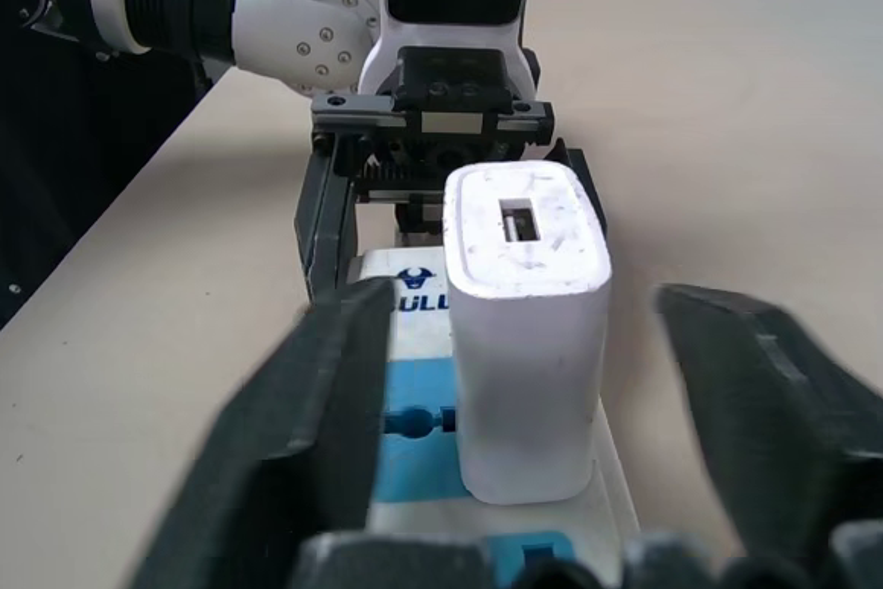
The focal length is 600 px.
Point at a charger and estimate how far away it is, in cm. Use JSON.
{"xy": [525, 334], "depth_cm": 8.8}
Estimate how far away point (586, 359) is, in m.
0.093
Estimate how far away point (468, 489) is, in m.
0.109
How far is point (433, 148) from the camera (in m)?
0.187
